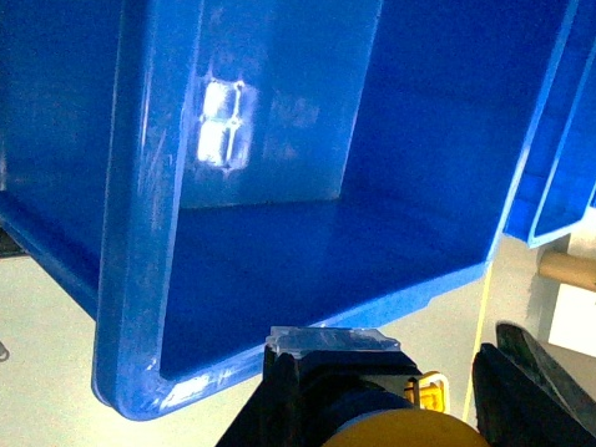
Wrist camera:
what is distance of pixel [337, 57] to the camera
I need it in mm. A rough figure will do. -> about 461 millimeters
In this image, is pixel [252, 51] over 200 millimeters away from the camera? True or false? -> true
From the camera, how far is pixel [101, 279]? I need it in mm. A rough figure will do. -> about 158 millimeters
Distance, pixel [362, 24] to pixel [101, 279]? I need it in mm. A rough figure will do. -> about 393 millimeters
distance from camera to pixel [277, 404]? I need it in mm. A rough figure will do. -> about 74 millimeters
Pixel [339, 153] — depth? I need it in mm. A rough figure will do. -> about 498 millimeters
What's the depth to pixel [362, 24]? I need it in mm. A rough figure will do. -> about 472 millimeters
